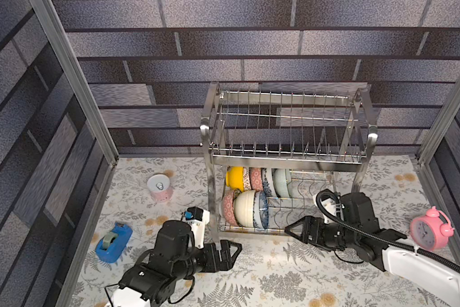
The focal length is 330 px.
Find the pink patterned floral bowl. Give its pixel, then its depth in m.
(228, 199), 0.943 m
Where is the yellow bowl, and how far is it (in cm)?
(234, 176), 102.4 cm
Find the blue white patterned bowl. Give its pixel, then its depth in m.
(271, 179), 0.999 m
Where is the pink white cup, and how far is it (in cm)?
(158, 184), 107.7 cm
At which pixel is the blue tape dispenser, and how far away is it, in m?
(115, 242), 0.961 m
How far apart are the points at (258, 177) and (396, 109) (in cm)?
54.7
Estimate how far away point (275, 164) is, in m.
0.739
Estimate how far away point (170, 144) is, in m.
1.232
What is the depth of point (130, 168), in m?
1.201
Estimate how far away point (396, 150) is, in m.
1.273
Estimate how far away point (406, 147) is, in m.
1.261
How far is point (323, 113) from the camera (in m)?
1.140
